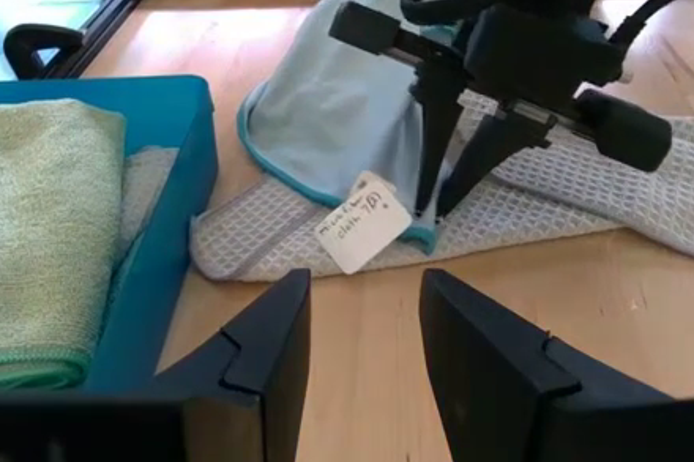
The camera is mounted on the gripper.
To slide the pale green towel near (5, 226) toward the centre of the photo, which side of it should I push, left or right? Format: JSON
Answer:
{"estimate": "left"}
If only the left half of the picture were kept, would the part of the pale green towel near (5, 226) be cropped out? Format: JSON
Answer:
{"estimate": "no"}
